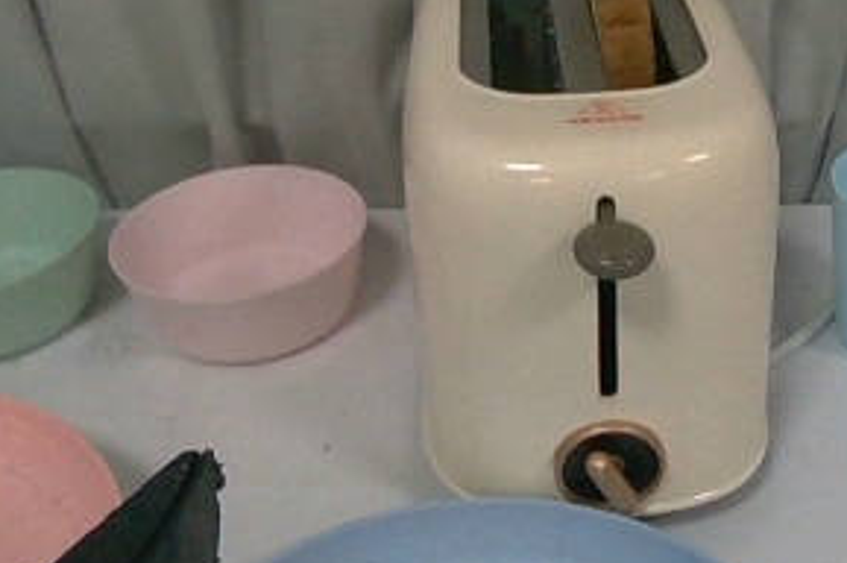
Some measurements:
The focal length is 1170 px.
Tip to tip, the cream toaster measures about 18.2cm.
Between the cream toaster and the small pink bowl at column 238, row 262, the greater distance from the camera belongs to the small pink bowl.
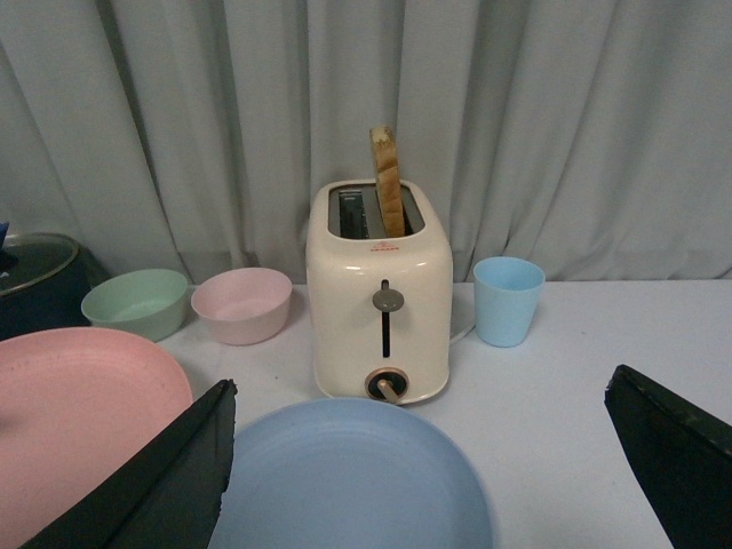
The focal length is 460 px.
Between the small green bowl at column 143, row 303 and the cream toaster, the greater distance from the camera belongs to the small green bowl.
